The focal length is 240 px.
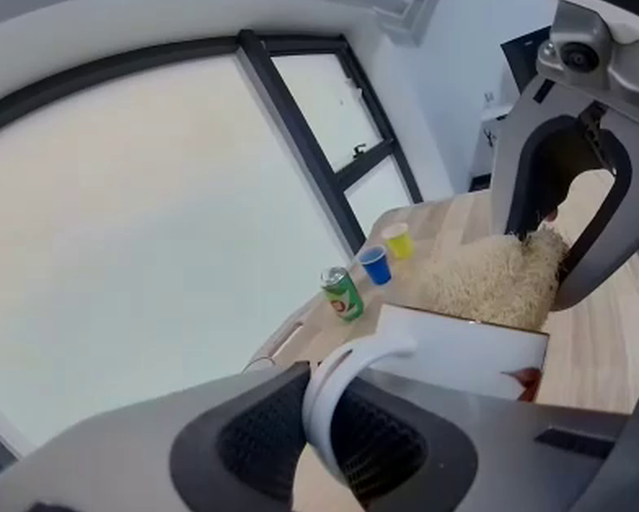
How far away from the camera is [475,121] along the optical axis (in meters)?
1.83

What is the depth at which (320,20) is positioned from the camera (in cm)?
107.1

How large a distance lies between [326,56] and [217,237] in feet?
4.52

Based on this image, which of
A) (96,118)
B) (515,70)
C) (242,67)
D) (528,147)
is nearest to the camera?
(528,147)

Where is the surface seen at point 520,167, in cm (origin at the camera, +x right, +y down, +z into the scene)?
(11.1, -4.8, 11.0)

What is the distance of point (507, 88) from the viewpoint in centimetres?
154.4

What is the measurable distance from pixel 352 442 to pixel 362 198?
1.40m

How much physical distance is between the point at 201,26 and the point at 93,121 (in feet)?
1.84

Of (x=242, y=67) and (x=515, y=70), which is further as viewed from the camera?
(x=515, y=70)

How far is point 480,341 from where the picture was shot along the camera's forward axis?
0.08m

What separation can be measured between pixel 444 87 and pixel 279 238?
205.8 cm

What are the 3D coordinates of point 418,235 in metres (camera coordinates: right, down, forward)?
(0.297, -0.060, 0.716)

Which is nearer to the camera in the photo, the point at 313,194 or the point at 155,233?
the point at 155,233

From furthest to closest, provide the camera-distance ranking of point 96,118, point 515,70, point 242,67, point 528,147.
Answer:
point 515,70
point 242,67
point 96,118
point 528,147

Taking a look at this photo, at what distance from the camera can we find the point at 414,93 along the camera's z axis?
4.463 feet

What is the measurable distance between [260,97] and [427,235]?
3.236 feet

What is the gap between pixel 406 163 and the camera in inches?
65.08

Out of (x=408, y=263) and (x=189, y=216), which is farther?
(x=189, y=216)

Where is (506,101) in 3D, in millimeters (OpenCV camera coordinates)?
(1606, -1295, 1609)

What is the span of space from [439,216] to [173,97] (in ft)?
3.53

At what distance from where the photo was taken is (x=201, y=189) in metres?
0.85

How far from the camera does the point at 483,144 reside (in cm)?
180.8

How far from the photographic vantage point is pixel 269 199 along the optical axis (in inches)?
41.27
